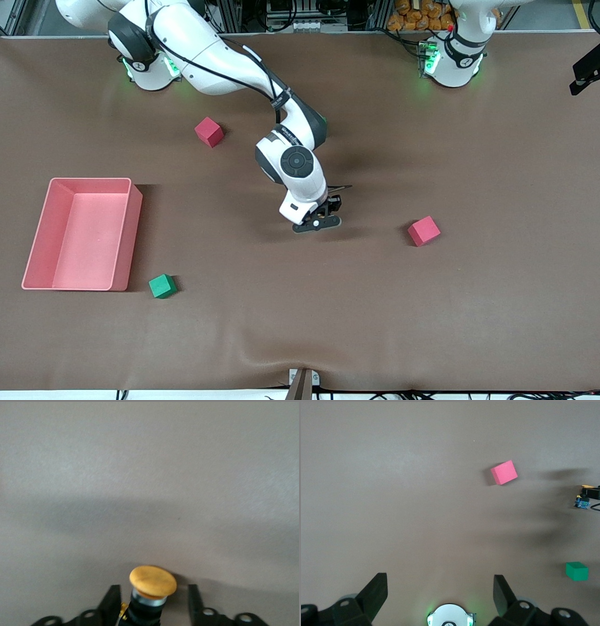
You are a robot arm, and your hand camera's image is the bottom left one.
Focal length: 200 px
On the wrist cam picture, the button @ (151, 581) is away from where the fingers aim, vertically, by 1.4 cm up.
